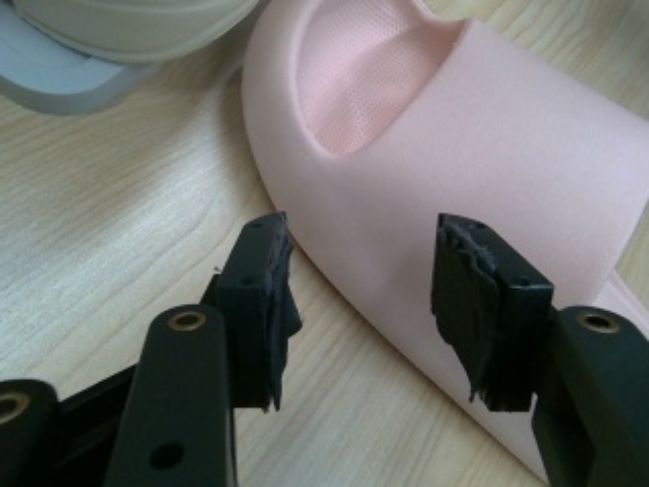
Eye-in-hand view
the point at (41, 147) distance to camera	5 inches.
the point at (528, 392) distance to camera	3 inches.
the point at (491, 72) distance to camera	5 inches.
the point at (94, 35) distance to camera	5 inches.
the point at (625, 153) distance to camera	5 inches.
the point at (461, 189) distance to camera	5 inches.
